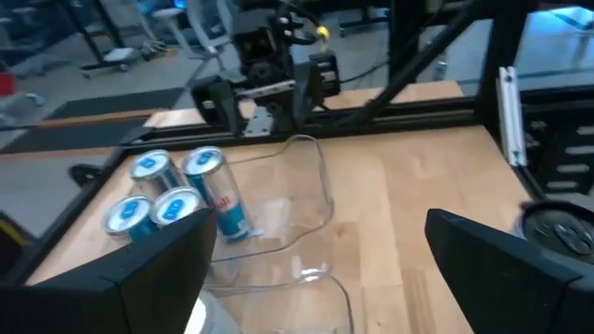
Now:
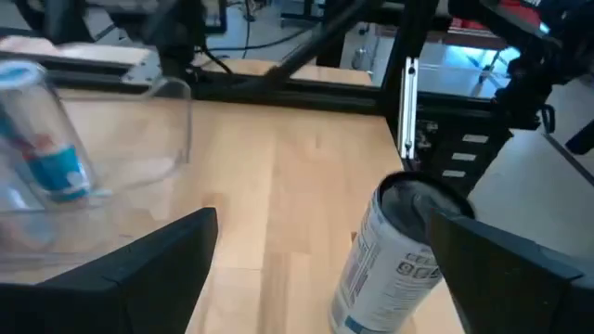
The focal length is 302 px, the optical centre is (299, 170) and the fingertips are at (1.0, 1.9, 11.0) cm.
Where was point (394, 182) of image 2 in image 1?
[532, 213]
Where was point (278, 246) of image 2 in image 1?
[411, 263]
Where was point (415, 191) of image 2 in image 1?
[553, 220]
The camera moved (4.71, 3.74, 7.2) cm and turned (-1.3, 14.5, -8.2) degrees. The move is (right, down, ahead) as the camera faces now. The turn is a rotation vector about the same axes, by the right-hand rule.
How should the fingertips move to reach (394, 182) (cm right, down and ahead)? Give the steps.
Same point in image 1: (532, 213)
Lens distortion: small
With the camera's turn undone = (532, 213) rotated by (1.3, -14.5, 8.2) degrees = (421, 224)
Parallax in y = 224 − 182 = 42 px
Pixels from centre = 224 − 170 = 54 px
Depth = (focal length × move down − pixels from centre × move ahead) / parallax = (302 × 3.74 − 54 × 7.2) / 42 = (1129.48 − 388.8) / 42 = 740.68 / 42 = 17.6 cm
Right of the camera = (x − centre x) × depth / focal length = (394 − 299) × 17.6 / 302 = 5.5 cm
Down from the camera = (y − centre y) × depth / focal length = (182 − 170) × 17.6 / 302 = 0.7 cm
From the fingertips = (right, down, depth) − fingertips = (5.5, 0.7, 17.6) − (1.0, 1.9, 11.0) = (4.5, -1.2, 6.6) cm
If I closed now, would that point be between the fingertips? no
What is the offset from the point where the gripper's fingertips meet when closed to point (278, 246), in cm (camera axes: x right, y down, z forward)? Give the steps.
Same point in image 1: (411, 263)
Lens distortion: small
With the camera's turn undone = (411, 263) rotated by (1.3, -14.5, 8.2) degrees = (317, 260)
Parallax in x = 317 − 278 = 39 px
Pixels from centre = 317 − 299 = 18 px
Depth = (focal length × move right − pixels from centre × move ahead) / parallax = (302 × 4.71 − 18 × 7.2) / 39 = (1422.42 − 129.6) / 39 = 1292.82 / 39 = 33.1 cm
Right of the camera = (x − centre x) × depth / focal length = (278 − 299) × 33.1 / 302 = -2.3 cm
Down from the camera = (y − centre y) × depth / focal length = (246 − 170) × 33.1 / 302 = 8.3 cm
From the fingertips = (right, down, depth) − fingertips = (-2.3, 8.3, 33.1) − (1.0, 1.9, 11.0) = (-3.3, 6.4, 22.1) cm
If I closed now, would that point be between the fingertips? no
